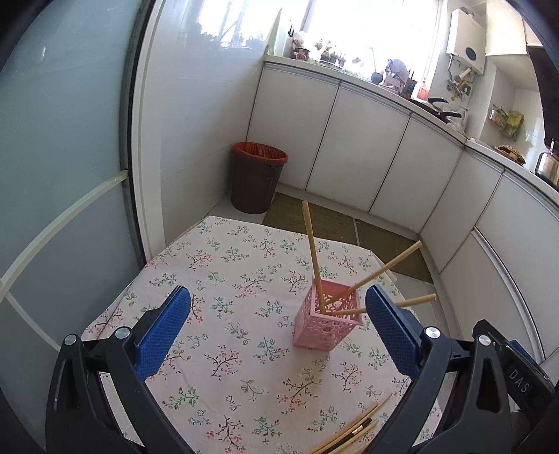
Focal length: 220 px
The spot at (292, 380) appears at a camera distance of 26.3 cm.
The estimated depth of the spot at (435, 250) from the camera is 97.9 cm.
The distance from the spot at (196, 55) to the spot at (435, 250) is 138.3 cm.
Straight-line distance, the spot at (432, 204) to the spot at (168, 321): 141.2 cm.
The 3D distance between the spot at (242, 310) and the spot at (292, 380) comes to 14.7 cm.
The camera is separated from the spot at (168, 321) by 8.1 cm.
